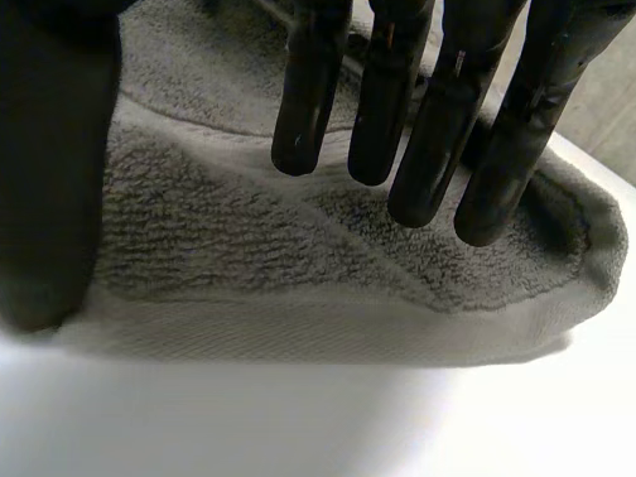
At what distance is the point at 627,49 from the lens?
0.605 metres

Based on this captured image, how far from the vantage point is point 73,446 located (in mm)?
132

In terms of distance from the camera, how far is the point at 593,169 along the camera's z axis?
1.968 feet

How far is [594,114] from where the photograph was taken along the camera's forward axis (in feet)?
2.084

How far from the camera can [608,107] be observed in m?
0.624

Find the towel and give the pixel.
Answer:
(298,265)

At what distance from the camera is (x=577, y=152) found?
63.3cm

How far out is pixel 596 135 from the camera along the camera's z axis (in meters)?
0.636
